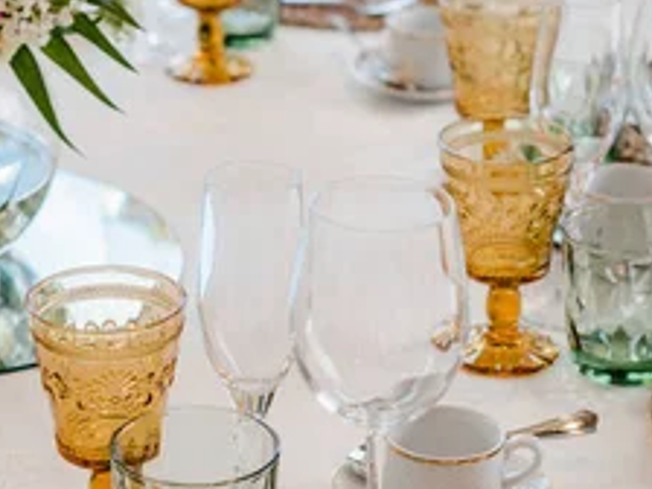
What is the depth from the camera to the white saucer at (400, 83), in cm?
187.0
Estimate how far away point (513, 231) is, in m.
1.406
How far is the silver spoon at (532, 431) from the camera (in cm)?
131.9
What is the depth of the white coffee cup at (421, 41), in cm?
187.5
